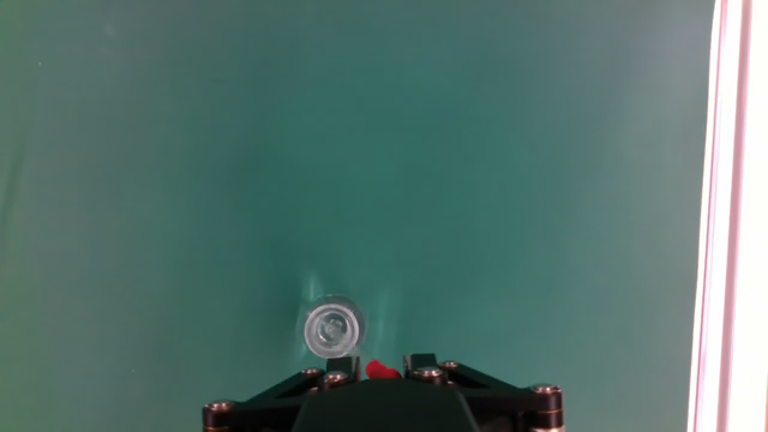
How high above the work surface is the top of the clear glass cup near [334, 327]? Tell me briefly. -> It reaches 0.076 m.
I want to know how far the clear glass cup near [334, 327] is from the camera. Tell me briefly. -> The camera is 0.365 m from the clear glass cup near [334, 327].
